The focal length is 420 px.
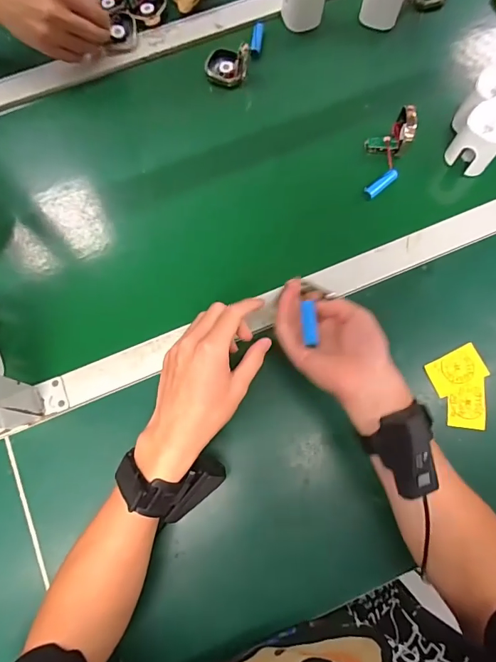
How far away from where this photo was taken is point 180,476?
1.135 ft

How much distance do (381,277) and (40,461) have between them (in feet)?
1.487

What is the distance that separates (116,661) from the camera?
15.29 inches

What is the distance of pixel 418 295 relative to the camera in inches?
20.48

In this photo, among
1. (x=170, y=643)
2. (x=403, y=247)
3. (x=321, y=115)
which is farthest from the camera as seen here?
(x=321, y=115)

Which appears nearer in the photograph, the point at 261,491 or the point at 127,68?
the point at 261,491

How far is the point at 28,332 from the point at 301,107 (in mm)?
492

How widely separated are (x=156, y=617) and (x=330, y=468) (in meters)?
0.244

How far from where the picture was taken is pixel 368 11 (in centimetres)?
63.9

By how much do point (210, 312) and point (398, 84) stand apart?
0.481 m

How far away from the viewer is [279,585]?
45.5 centimetres

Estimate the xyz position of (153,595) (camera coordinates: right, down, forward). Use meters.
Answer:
(-0.100, 0.279, 0.429)

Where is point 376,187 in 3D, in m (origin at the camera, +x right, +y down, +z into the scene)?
(0.166, -0.184, 0.549)

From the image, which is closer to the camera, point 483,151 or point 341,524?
point 341,524

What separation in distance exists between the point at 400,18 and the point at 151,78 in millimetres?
391

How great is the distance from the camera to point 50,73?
623 mm

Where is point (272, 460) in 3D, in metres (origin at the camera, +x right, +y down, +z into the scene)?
(0.029, 0.157, 0.498)

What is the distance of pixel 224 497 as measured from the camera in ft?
1.594

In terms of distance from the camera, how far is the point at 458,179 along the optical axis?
0.588 meters

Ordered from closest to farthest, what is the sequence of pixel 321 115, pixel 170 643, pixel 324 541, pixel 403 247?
1. pixel 170 643
2. pixel 324 541
3. pixel 403 247
4. pixel 321 115

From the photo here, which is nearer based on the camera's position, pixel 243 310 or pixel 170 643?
pixel 243 310

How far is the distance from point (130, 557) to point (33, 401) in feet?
0.693

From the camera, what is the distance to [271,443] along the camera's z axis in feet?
1.645
